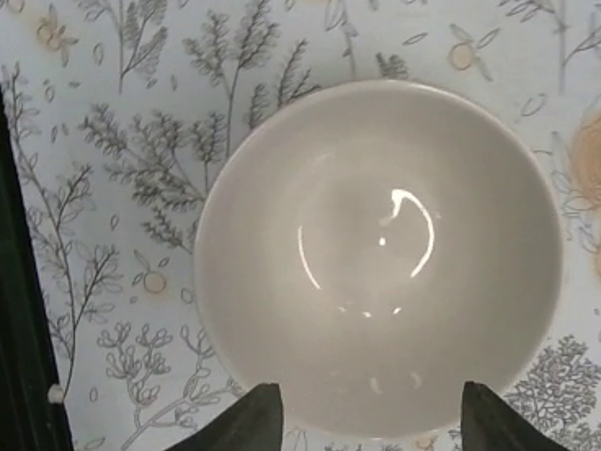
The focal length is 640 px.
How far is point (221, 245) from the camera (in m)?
0.203
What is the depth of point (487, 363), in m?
0.223
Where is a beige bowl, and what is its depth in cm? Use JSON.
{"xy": [378, 249], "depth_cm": 26.1}
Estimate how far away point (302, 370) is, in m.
0.235
